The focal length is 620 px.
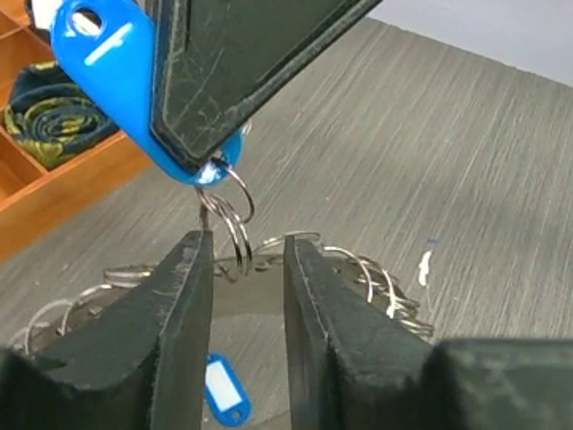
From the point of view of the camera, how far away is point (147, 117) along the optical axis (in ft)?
0.407

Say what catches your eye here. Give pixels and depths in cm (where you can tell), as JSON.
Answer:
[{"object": "blue teardrop plastic key tag", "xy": [99, 48], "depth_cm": 12.0}, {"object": "small silver split ring", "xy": [233, 218]}]

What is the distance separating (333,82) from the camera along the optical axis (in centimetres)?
59.2

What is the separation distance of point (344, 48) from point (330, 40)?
51.1cm

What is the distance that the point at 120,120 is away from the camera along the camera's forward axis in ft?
0.400

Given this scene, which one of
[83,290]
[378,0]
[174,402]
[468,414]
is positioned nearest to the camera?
[468,414]

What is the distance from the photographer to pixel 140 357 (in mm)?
75

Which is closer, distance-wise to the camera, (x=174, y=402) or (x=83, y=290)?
(x=174, y=402)

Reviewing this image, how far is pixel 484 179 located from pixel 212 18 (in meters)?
0.436

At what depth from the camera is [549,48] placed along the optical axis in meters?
0.661

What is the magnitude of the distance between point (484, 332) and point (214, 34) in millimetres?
359

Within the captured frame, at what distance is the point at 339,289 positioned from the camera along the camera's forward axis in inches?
4.23

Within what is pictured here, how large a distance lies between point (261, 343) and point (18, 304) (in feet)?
0.546

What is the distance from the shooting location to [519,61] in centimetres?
68.4

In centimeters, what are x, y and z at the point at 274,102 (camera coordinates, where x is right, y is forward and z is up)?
(-1.1, 56.7, 10.3)

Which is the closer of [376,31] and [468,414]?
[468,414]

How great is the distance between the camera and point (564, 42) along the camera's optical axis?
65.0 cm

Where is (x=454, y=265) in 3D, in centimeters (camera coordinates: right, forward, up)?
(12.2, 46.4, -3.6)
